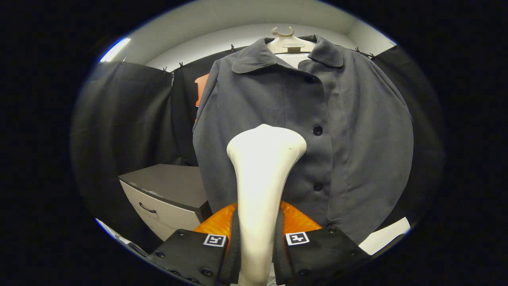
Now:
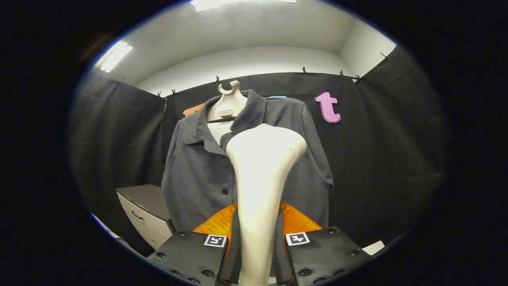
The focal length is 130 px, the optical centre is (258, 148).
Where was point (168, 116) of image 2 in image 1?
[177, 89]
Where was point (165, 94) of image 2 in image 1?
[172, 68]
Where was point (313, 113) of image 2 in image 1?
hidden
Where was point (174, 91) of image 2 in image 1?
[181, 64]
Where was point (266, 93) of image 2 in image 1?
hidden
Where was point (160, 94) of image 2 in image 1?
[166, 69]
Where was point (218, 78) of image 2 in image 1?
[233, 46]
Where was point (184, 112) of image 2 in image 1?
[196, 80]
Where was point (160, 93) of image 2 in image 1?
[166, 68]
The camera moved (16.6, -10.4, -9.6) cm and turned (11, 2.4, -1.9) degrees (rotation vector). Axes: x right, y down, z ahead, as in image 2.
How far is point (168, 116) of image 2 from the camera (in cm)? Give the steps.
Same point in image 1: (177, 89)
Lens distortion: too large to triangulate
Estimated depth ~ 117.0 cm
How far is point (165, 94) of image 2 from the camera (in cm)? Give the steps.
Same point in image 1: (172, 68)
Lens distortion: too large to triangulate
Estimated depth ~ 119.8 cm
